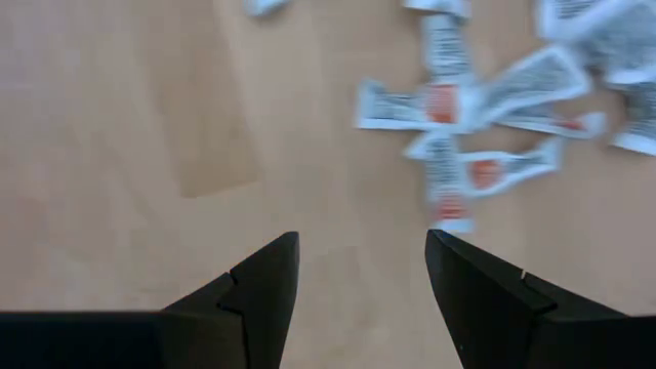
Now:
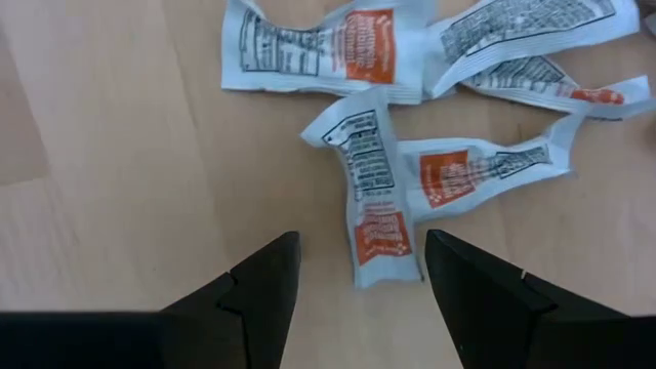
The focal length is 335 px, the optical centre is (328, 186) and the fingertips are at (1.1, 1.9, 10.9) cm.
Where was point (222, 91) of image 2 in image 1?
[357, 129]
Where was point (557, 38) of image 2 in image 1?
[546, 96]
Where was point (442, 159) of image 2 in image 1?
[483, 163]
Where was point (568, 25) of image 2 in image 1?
[552, 88]
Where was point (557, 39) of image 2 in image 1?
[546, 96]
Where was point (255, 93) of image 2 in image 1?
[377, 130]
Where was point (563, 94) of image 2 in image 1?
[552, 124]
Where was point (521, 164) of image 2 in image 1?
[528, 165]
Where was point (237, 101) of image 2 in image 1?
[365, 134]
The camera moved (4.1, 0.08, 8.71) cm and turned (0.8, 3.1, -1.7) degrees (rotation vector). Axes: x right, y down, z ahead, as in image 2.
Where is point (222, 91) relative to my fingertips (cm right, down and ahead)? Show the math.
Match in image 1: (357, 129)
Lens distortion: small
Corrected for the turn = (357, 129) rotated by (-0.8, -3.1, 1.7) degrees = (340, 135)
Disparity in x = 340 - 222 = 118 px
Pixels from centre = 340 - 328 = 12 px
Depth = (focal length × move right - pixels from centre × move ahead) / disparity = (335 × 4.1 - 12 × 8.71) / 118 = (1373.5 - 104.52) / 118 = 1268.98 / 118 = 10.8 cm
Right of the camera = (x - centre x) × depth / focal length = (222 - 328) × 10.8 / 335 = -3.4 cm
Down from the camera = (y - centre y) × depth / focal length = (91 - 186) × 10.8 / 335 = -3.1 cm
From the fingertips = (right, down, depth) - fingertips = (-3.4, -3.1, 10.8) - (1.1, 1.9, 10.9) = (-4.5, -5.0, -0.1) cm
Would closing now pinch that exact spot? no
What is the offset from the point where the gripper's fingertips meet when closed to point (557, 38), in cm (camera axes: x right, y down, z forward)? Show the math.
Match in image 1: (546, 96)
Lens distortion: small
Corrected for the turn = (546, 96) rotated by (-0.8, -3.1, 1.7) degrees = (523, 110)
Disparity in y = 110 - 38 = 72 px
Pixels from centre = 110 - 186 = -76 px
Depth = (focal length × move down - pixels from centre × move ahead) / disparity = (335 × 0.08 - (-76) × 8.71) / 72 = (26.8 - (-661.96)) / 72 = 688.76 / 72 = 9.6 cm
Right of the camera = (x - centre x) × depth / focal length = (557 - 328) × 9.6 / 335 = 6.6 cm
Down from the camera = (y - centre y) × depth / focal length = (38 - 186) × 9.6 / 335 = -4.2 cm
From the fingertips = (right, down, depth) - fingertips = (6.6, -4.2, 9.6) - (1.1, 1.9, 10.9) = (5.5, -6.1, -1.3) cm
Would closing now pinch that exact spot? no
